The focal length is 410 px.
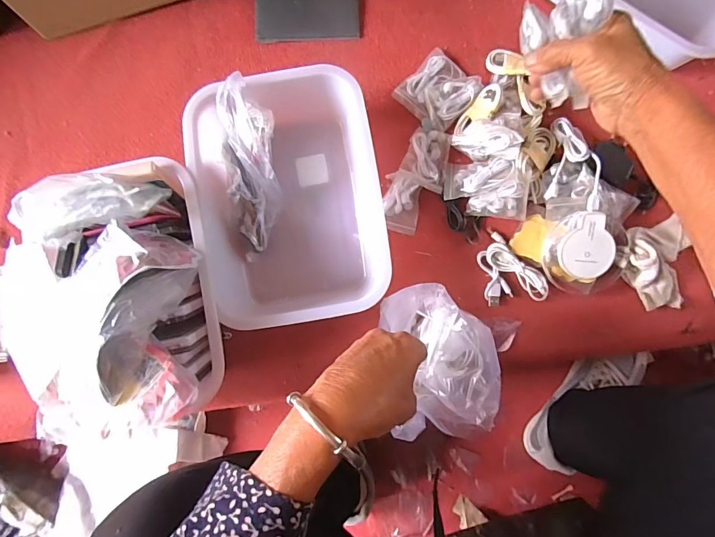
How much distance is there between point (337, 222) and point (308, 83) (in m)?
0.170

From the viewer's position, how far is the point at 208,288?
0.458 m

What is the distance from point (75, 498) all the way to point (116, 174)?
575 millimetres

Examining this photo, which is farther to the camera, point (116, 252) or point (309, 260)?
point (309, 260)

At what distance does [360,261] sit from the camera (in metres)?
0.520

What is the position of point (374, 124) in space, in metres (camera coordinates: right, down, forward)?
(0.023, -0.194, 0.550)

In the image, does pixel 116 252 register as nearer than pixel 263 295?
Yes

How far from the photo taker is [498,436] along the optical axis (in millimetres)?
659

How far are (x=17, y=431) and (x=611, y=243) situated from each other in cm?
80.4

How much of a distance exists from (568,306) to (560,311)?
0.011m

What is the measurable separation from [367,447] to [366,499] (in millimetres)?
77

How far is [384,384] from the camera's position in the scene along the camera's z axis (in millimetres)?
260

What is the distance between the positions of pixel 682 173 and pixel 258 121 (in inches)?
16.78

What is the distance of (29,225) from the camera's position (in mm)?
438

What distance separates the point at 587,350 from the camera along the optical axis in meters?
0.530

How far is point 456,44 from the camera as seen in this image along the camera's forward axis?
550mm

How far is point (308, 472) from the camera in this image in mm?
228

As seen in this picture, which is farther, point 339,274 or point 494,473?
point 494,473

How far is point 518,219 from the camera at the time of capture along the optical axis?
505 mm

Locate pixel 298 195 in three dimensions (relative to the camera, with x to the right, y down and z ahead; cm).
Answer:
(-7.9, -9.8, 54.6)

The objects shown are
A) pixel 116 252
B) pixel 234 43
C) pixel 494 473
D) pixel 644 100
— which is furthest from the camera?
pixel 494 473

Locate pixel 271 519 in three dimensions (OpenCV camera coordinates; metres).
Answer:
(-0.047, 0.138, 0.223)

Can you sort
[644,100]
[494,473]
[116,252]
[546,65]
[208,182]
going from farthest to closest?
1. [494,473]
2. [208,182]
3. [116,252]
4. [546,65]
5. [644,100]
